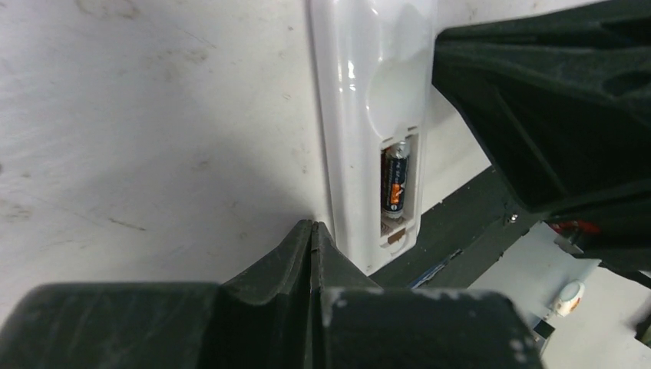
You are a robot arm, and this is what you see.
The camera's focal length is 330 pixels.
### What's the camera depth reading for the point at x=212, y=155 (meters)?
0.11 meters.

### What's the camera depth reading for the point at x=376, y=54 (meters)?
0.12 meters.

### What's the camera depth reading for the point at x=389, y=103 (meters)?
0.13 meters.

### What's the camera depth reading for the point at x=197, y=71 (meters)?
0.10 meters.

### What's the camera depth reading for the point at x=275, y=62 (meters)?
0.11 meters.

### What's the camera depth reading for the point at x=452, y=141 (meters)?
0.19 meters.

